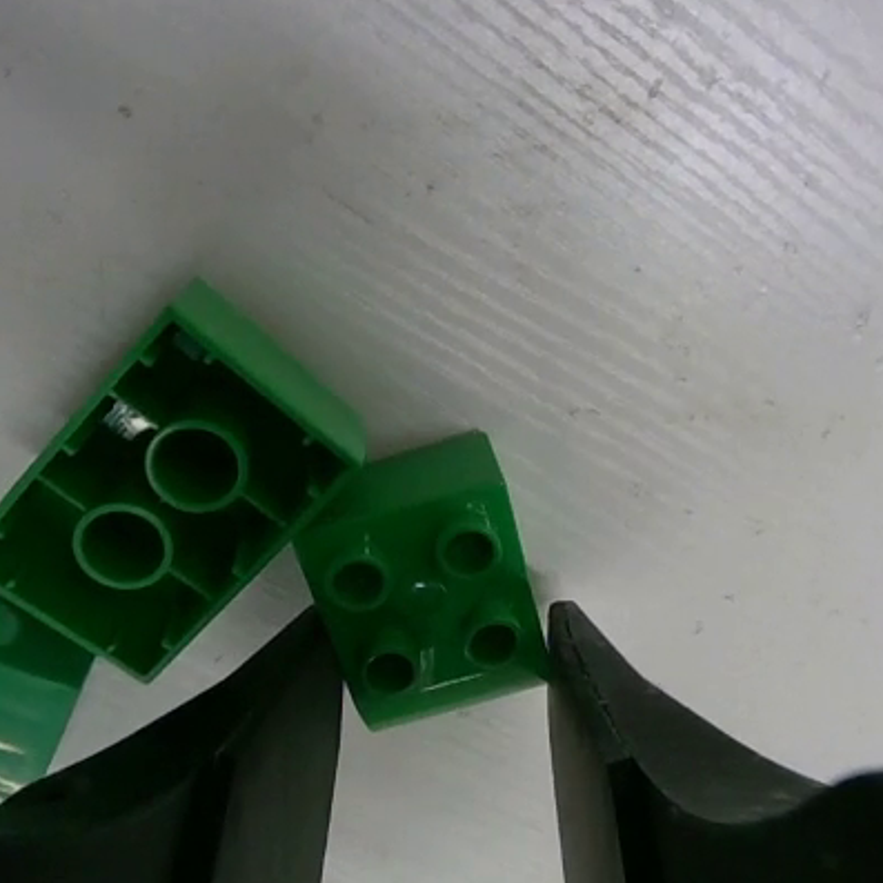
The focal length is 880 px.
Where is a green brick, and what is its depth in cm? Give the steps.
Location: (210, 445)
Edges: (73, 415), (257, 573)
Apparent size = √((257 − 73)² + (573 − 415)²) = 243 px
Real size ≈ 3.2 cm
Depth = focal length × real size / apparent size = 880 × 3.2 / 243 = 11.6 cm
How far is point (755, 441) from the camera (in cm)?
14.8
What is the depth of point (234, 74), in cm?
11.6
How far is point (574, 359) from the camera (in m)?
0.138
